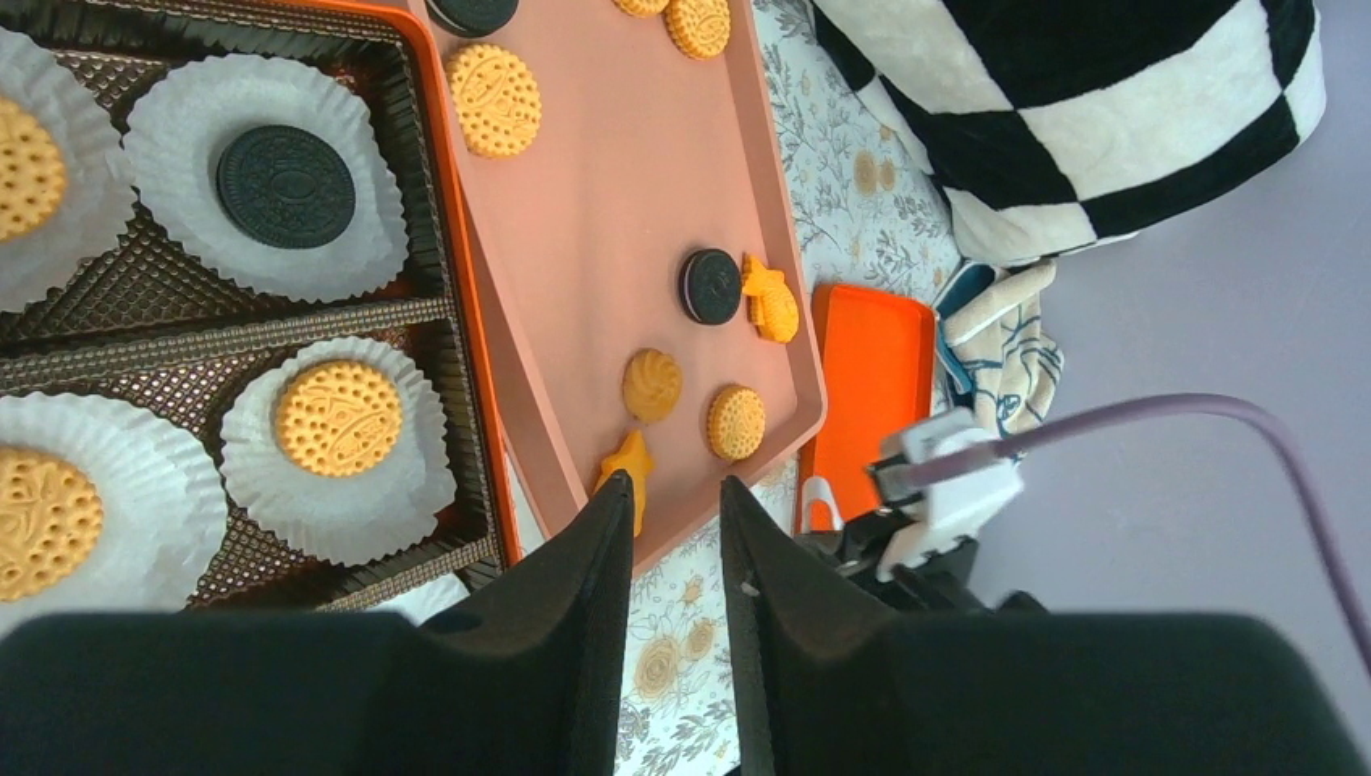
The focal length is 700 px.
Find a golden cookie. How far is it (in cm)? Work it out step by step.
Pixel: (49, 501)
Endpoints: (51, 456), (51, 584)
Size in pixels = 584 - 456 = 128 px
True size ≈ 4.1 cm
Depth = focal length · true size / size in pixels = 700 · 4.1 / 128 = 22.4 cm
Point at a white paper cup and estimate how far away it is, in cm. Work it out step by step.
Pixel: (235, 92)
Endpoints: (227, 57), (301, 300)
Size in pixels = √((301 - 227)² + (300 - 57)²) = 254 px
True size ≈ 8.7 cm
Depth = focal length · true size / size in pixels = 700 · 8.7 / 254 = 24.0 cm
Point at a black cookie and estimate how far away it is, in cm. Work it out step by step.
Pixel: (283, 178)
Endpoints: (285, 126), (285, 248)
Size in pixels = 248 - 126 = 122 px
True size ≈ 4.5 cm
Depth = focal length · true size / size in pixels = 700 · 4.5 / 122 = 25.8 cm
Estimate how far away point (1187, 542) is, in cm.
72.3
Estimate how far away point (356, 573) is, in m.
0.275
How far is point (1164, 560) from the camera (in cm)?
73.9
